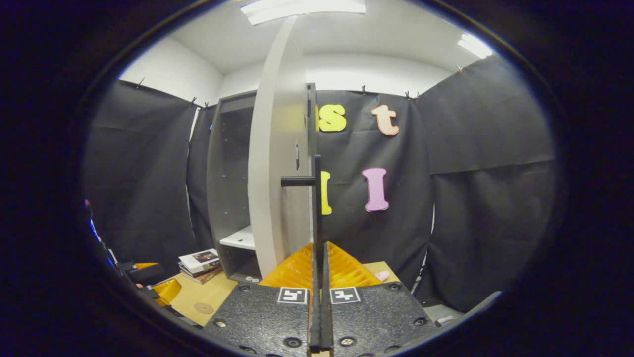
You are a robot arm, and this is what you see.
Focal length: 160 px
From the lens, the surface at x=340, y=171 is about 102 cm away.
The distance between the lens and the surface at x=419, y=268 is 91 cm.
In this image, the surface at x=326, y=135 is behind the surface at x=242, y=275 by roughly 52 cm.
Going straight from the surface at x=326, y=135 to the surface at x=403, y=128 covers 58 cm.
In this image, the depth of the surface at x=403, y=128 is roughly 99 cm.
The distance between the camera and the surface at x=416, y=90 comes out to 101 cm.
